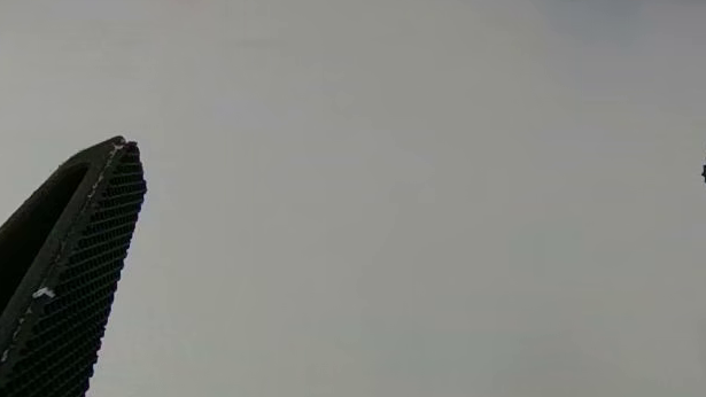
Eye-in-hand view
> What's the camera's distance to point (x=186, y=93)? Report lengths in metres.
about 0.395m
> What's the camera's distance to point (x=144, y=31)? Report lengths in metres.
about 0.447m
> What's the camera's distance to point (x=263, y=239)? Report lengths in metres.
about 0.310m
> What's the camera's distance to point (x=291, y=108)? Report lengths in metres.
about 0.383m
> What's the camera's distance to point (x=312, y=153)? Report lengths in metres.
about 0.355m
> What's the camera's distance to point (x=177, y=115)? Report lengths in metres.
about 0.380m
> Is point (x=472, y=185) out past 0.19m from the camera?
yes
> Estimate, in the real 3D scene, the distance from point (x=472, y=185) to point (x=291, y=108). Report lengths in metres.
about 0.105m
